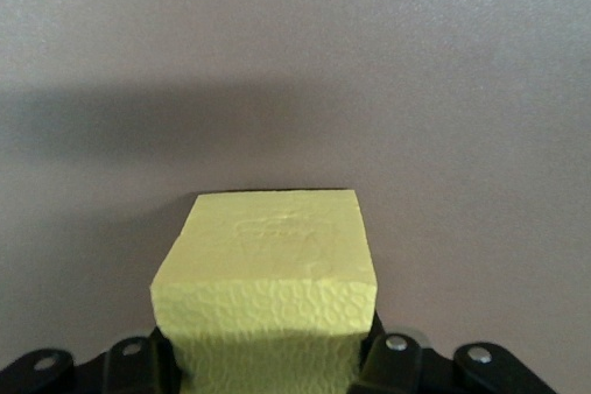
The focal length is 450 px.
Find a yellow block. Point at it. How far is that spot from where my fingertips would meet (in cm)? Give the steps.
Where the fingertips would meet: at (276, 300), depth ≈ 16.4 cm
Yellow block: at (262, 290), depth ≈ 10.9 cm
Forward = object depth − fingertip depth = 10.9 − 16.4 = -5.5 cm
Right of the fingertips ≈ 0.0 cm
Down from the fingertips ≈ -2.2 cm
Total distance = √(forward² + right² + down²) = √((-5.5)² + 0.0² + (-2.2)²) = 5.9 cm
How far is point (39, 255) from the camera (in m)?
0.194
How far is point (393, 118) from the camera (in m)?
0.174
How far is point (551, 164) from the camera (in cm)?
17.5
